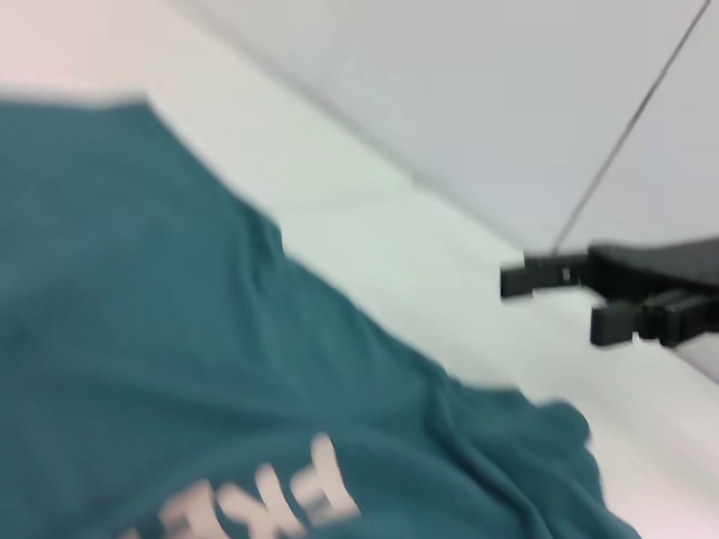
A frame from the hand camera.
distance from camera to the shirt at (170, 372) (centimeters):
40
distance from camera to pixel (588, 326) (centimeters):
72
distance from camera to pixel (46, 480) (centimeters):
31
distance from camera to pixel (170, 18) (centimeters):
99
